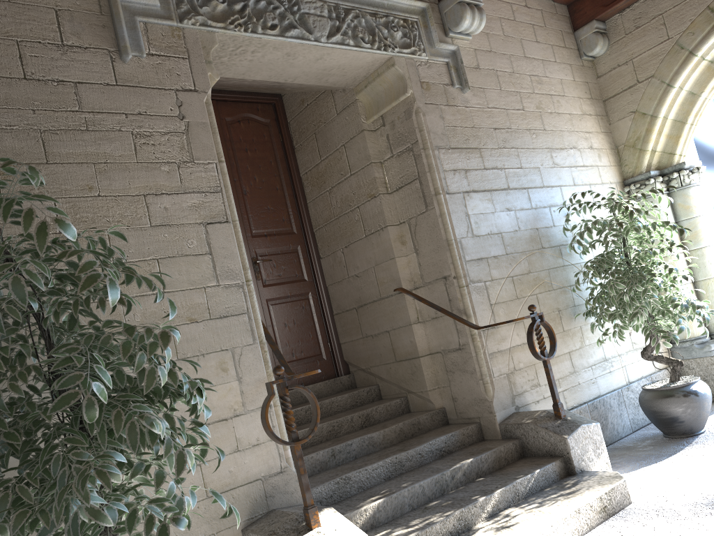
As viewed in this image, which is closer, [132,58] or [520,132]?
[132,58]

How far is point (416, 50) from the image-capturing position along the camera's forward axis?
142 inches

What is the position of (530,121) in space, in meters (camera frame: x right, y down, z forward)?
(1.17, -1.19, 4.17)

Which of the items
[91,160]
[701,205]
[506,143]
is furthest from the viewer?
[701,205]

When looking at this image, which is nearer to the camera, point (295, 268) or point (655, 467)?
point (655, 467)

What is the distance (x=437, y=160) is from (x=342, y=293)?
1159 mm

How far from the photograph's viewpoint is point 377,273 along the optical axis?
12.8 ft

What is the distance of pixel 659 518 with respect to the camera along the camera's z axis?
2.56 meters

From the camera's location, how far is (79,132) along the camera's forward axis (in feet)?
7.84

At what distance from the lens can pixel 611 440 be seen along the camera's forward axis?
3.94 meters

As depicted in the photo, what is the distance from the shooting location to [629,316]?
361 cm

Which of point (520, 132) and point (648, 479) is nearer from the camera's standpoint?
point (648, 479)

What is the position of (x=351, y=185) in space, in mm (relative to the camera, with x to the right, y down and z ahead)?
(-38, -717, 3975)

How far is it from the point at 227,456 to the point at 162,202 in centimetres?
106

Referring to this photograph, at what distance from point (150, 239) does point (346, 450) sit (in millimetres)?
1501

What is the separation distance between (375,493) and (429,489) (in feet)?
0.84

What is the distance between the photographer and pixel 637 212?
3.58 m

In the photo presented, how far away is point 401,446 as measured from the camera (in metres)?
3.33

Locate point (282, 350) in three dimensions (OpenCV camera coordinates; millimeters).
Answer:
(-490, 351, 4077)

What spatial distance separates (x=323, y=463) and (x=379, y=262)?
4.33 feet

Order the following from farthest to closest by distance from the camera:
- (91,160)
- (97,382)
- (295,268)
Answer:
(295,268) → (91,160) → (97,382)

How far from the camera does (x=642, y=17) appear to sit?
176 inches

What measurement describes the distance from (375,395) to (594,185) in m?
2.20
